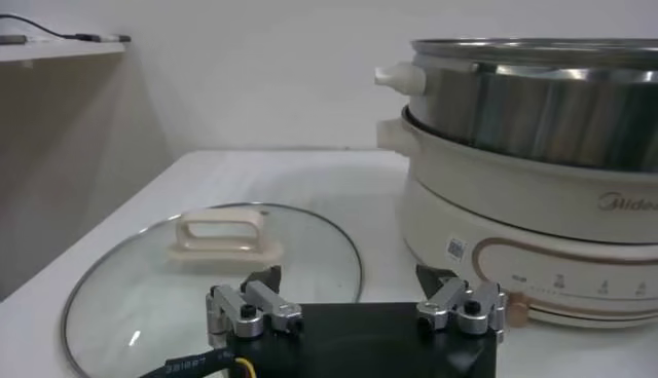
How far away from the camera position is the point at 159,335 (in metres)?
0.28

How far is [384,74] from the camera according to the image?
0.32m

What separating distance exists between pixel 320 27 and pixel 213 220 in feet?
1.48

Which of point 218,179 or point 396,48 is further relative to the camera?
point 396,48

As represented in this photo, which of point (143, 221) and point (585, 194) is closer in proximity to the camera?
point (585, 194)

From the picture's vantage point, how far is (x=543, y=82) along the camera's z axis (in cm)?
21.5

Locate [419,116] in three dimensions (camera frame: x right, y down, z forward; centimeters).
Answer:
(8.5, -7.3, 32.6)

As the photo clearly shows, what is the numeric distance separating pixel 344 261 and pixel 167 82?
1.778 feet

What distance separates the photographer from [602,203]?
0.23 meters

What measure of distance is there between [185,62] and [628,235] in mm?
707

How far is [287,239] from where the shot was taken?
410 mm

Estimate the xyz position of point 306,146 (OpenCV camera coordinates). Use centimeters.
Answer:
(-5.4, -9.7, 71.6)

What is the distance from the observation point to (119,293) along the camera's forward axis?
0.33m

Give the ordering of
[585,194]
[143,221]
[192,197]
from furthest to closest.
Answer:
[192,197] > [143,221] > [585,194]

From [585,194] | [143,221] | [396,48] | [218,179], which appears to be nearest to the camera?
[585,194]

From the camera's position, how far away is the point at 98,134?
2.349 ft

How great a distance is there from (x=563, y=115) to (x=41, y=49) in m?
0.63

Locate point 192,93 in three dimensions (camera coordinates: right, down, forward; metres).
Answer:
(-0.281, -0.198, 0.678)

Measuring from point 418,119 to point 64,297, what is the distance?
386 millimetres

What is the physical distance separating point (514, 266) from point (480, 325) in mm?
150

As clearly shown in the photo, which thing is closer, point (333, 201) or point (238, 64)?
point (333, 201)

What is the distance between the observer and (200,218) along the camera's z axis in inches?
12.86

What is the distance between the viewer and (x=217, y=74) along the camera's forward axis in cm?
66.2
